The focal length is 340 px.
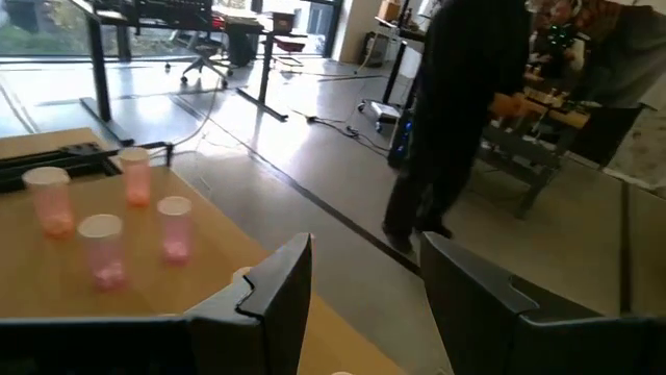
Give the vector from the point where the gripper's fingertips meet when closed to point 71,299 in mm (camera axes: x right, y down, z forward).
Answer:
(-222, 69, 154)

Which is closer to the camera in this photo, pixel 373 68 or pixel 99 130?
pixel 99 130

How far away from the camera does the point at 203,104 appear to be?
3.046m

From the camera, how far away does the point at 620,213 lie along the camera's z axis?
3281 millimetres

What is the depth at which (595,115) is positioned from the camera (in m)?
4.077

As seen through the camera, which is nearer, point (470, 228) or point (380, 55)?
point (470, 228)

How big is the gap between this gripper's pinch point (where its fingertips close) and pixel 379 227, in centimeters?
206.0

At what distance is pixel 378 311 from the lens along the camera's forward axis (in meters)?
1.578

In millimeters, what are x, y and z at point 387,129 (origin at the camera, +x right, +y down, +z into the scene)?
(496, -601, 3502)

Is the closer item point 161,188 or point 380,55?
point 161,188

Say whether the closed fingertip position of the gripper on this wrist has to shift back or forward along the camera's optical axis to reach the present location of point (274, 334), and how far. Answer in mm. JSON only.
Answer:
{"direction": "back", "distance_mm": 46}

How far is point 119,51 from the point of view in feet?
10.796

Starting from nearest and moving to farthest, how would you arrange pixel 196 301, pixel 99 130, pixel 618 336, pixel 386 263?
1. pixel 618 336
2. pixel 196 301
3. pixel 386 263
4. pixel 99 130

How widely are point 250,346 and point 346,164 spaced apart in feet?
8.867

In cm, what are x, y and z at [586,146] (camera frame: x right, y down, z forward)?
(312.3, -52.5, 423.7)

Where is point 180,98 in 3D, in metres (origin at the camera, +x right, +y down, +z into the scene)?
(-1.435, -0.805, 3.026)

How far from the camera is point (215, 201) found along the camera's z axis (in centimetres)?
197.2

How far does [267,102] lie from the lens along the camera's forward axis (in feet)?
11.067

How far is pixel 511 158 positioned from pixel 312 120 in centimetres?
186.7

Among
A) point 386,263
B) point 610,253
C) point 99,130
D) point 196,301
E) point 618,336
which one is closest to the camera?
point 618,336

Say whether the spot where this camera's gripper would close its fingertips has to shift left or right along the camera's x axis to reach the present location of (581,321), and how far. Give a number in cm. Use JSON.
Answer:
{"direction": "right", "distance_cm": 2.3}

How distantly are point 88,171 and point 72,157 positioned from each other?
0.040 m

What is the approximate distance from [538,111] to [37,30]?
4.093 meters

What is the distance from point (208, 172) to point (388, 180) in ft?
4.367

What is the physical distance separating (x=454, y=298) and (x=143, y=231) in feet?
1.123

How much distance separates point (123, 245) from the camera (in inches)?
12.53

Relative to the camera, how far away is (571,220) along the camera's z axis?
2880 millimetres
